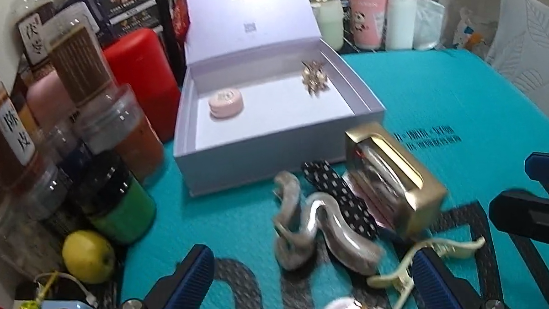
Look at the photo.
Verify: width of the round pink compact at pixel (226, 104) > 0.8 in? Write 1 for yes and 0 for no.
1
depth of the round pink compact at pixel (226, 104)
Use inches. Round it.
approx. 14 in
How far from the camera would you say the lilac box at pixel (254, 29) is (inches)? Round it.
approx. 16 in
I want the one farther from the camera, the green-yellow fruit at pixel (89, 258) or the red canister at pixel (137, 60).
the red canister
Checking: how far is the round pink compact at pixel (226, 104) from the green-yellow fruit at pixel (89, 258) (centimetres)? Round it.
approx. 26 cm
